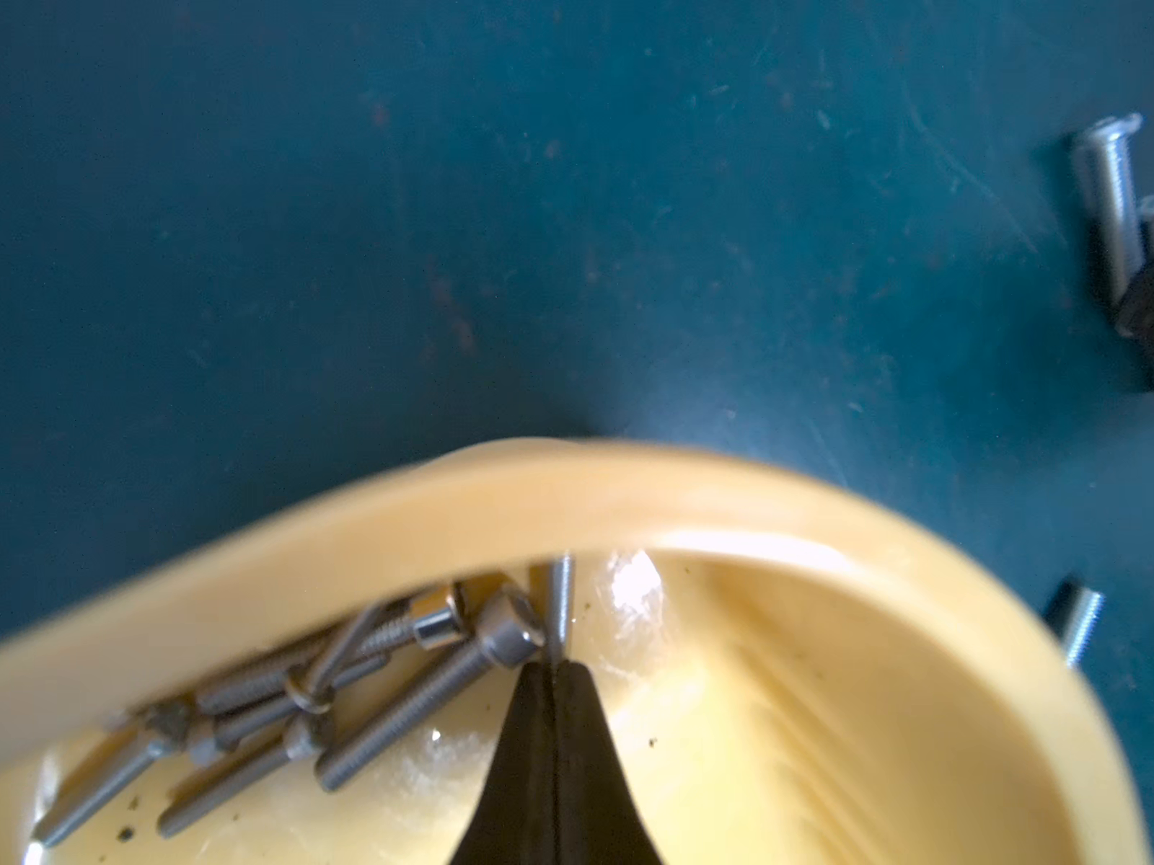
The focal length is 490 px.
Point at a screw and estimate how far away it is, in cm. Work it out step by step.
Pixel: (509, 638)
Edge pixels: (336, 789), (532, 607)
Size in the image = √((532 - 336)² + (789 - 607)²) = 267 px
Physical size ≈ 5.1 cm
Depth = focal length · physical size / size in the image = 490 · 5.1 / 267 = 9.4 cm
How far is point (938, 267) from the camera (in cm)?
9.7
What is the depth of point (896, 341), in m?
0.098
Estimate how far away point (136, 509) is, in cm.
8.3
